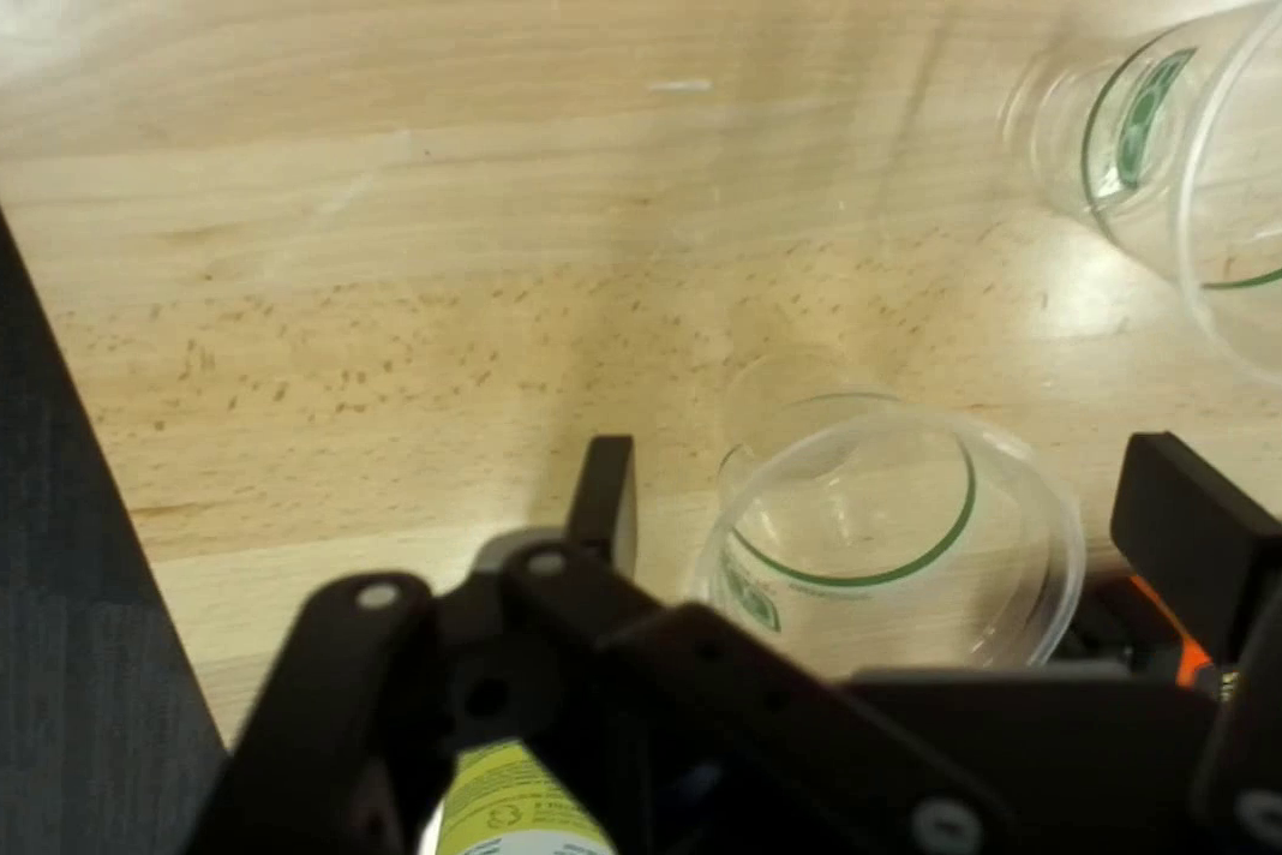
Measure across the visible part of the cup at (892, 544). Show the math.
Physical size: about 14.8 cm
Edges: (722, 468), (1068, 623)
Size in the image = sqrt((1068 - 722)^2 + (623 - 468)^2) = 379 px
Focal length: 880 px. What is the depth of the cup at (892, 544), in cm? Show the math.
Depth = focal length * physical size / size in the image = 880 * 14.8 / 379 = 34.4 cm
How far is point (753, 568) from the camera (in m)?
0.33
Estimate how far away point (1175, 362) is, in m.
0.32
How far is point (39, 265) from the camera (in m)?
0.26
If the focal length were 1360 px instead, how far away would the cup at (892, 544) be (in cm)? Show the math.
Depth = focal length * physical size / size in the image = 1360 * 14.8 / 379 = 53.1 cm
